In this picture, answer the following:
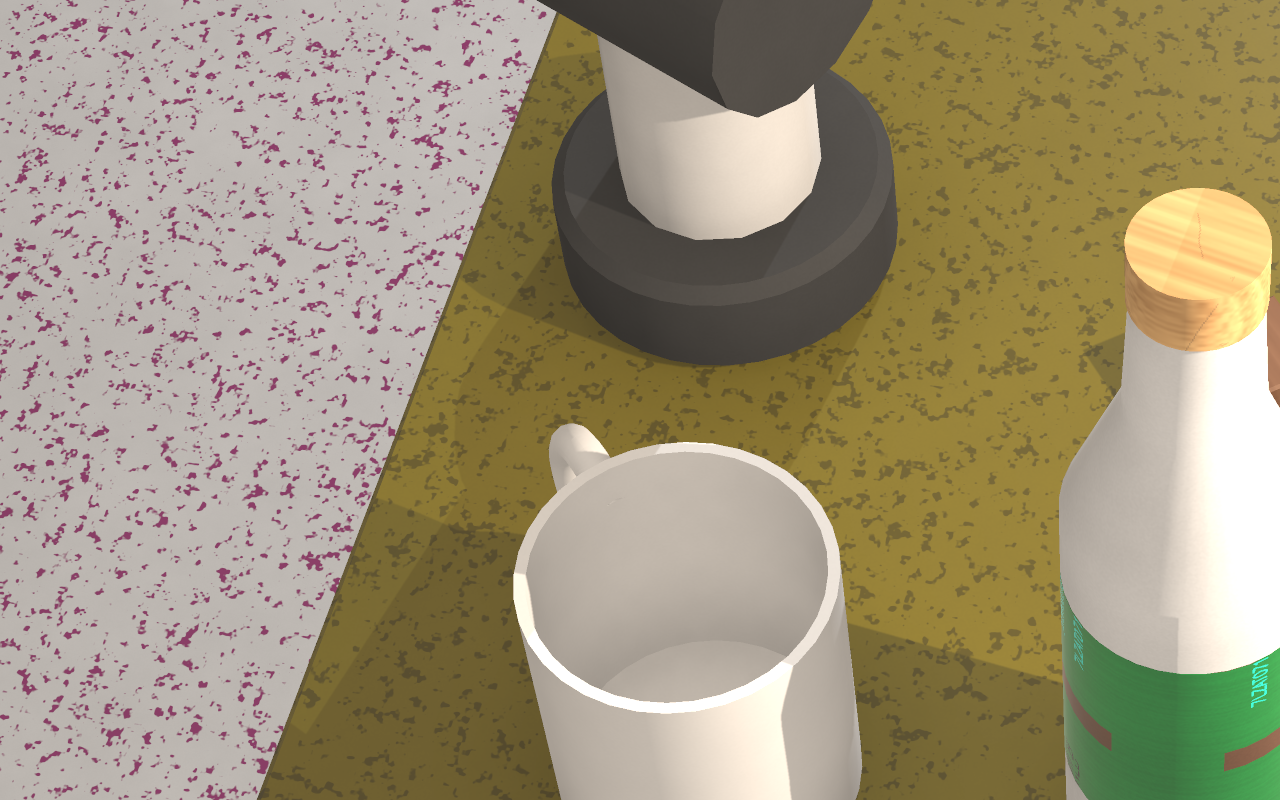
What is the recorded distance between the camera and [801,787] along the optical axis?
0.895 meters

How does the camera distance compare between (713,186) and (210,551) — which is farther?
(210,551)

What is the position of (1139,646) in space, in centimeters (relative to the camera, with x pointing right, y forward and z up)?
(11.2, 80.7, -5.6)

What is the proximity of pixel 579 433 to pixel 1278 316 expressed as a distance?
201 millimetres

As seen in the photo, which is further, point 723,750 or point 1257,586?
point 723,750

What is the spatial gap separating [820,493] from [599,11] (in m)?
0.153

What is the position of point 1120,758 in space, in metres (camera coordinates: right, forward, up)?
(0.114, 0.850, -0.085)

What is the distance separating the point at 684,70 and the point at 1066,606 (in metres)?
0.187

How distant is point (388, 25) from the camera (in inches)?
88.45

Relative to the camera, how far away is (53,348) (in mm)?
2115

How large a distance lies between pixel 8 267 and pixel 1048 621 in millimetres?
1301

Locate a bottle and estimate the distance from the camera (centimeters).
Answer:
(1179,525), 78.0 centimeters

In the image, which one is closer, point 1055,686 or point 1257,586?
point 1257,586

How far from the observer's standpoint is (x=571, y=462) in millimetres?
915

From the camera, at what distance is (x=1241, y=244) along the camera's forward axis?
73.5cm

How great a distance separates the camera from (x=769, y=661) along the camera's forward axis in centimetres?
95.7

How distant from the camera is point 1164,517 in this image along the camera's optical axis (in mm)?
780

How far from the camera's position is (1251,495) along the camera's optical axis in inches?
30.61
